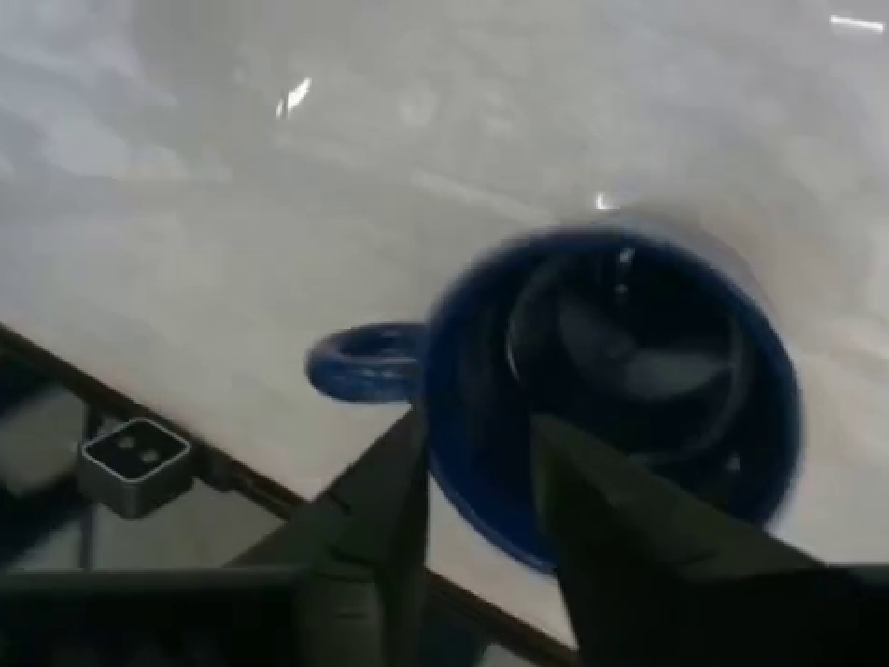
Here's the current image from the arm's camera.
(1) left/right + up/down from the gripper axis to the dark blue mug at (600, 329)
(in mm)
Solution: Right: 49 mm; down: 21 mm.
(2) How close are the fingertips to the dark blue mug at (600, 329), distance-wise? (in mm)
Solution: 128 mm.
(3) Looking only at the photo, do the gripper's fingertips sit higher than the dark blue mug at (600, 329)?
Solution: No.
